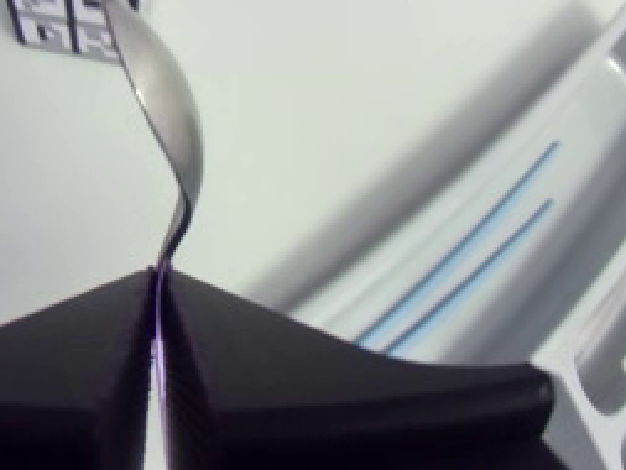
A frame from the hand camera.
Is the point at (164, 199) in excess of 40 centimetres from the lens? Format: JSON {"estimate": false}
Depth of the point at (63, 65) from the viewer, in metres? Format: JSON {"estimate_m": 0.24}
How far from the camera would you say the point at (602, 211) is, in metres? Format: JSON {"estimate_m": 0.31}
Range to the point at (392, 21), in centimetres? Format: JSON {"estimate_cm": 30}
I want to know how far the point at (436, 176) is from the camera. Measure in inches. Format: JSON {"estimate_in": 11}
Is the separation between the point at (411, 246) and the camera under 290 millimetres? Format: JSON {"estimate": true}
